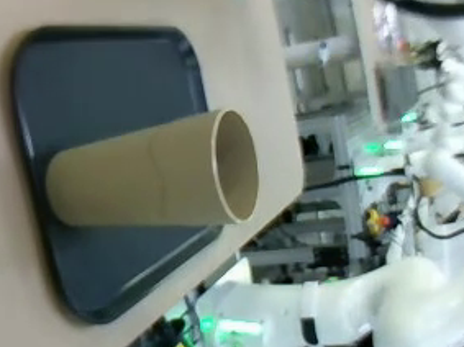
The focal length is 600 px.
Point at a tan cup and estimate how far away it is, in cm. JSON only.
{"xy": [186, 172], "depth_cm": 40.4}
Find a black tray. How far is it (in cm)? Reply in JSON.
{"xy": [87, 82], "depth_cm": 54.4}
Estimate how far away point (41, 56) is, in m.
0.49
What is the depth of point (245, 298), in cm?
102.6
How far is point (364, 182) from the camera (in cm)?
222.1
